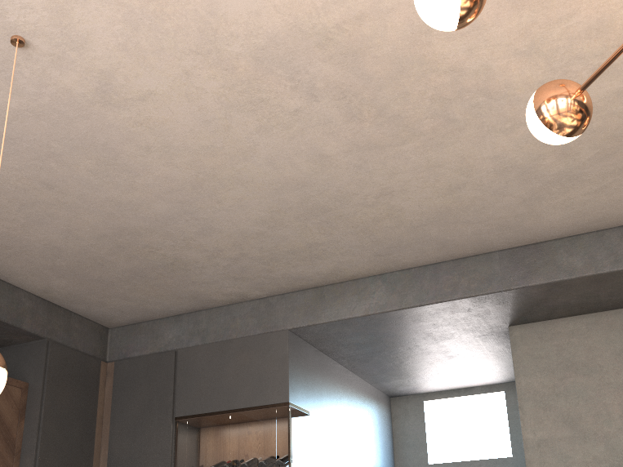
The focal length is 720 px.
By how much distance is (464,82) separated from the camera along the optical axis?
338 centimetres

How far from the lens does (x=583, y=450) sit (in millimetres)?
4872

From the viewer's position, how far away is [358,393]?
6510mm

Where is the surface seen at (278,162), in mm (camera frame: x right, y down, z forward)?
(-179, -376, 3917)

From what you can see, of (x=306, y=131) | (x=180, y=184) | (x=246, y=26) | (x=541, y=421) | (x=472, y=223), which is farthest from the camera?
(x=541, y=421)

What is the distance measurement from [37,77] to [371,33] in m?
1.47

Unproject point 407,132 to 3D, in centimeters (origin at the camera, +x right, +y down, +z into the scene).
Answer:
(48, -50, 371)

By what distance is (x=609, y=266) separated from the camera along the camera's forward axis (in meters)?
4.60

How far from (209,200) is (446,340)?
2.45m

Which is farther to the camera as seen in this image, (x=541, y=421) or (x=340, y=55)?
(x=541, y=421)

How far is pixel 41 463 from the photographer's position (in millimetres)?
5052

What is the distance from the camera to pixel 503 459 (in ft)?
21.8

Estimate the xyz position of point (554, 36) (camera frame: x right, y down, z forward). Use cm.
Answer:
(101, -81, 313)

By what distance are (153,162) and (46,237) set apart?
47.0 inches

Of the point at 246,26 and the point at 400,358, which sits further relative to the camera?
the point at 400,358

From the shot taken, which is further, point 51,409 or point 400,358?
point 400,358

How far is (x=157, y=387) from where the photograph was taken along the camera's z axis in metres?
5.66

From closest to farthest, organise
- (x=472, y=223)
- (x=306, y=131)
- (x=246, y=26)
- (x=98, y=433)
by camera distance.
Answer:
1. (x=246, y=26)
2. (x=306, y=131)
3. (x=472, y=223)
4. (x=98, y=433)

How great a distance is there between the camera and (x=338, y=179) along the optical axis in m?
4.09

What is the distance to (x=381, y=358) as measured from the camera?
611 centimetres

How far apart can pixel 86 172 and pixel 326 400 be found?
9.24 ft

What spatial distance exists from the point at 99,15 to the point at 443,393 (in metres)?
5.32

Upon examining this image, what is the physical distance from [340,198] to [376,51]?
1243 mm
